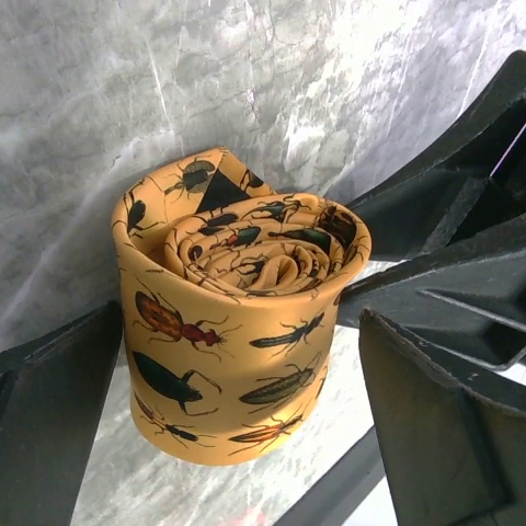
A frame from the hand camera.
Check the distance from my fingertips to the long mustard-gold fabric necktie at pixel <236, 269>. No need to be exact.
2 centimetres
